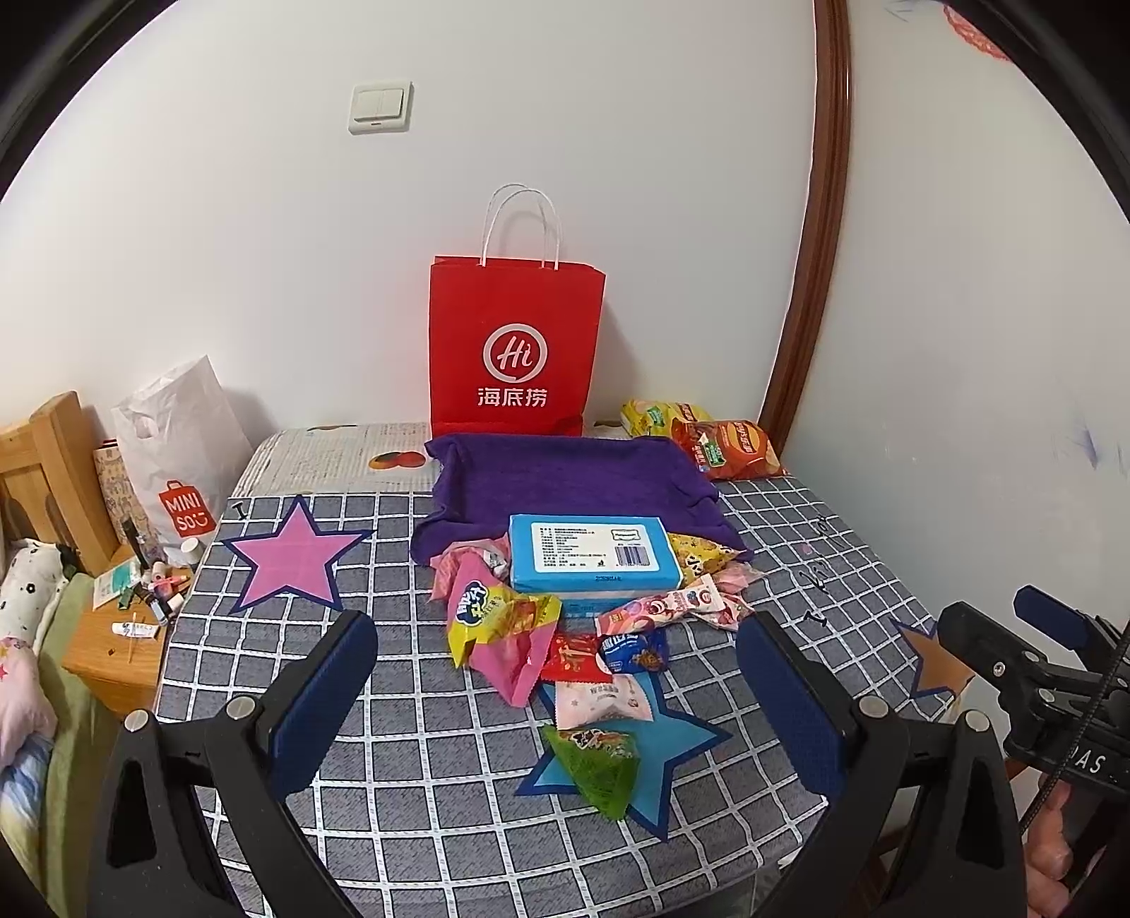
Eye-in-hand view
Cutting away the image from the top down, is the pink star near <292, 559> gone before the green packet near <602, 760>?
=> Yes.
If a pointer landed on the pink star when it was meant for the green packet near <602, 760>, which direction would correct it, right or left?
=> Right.
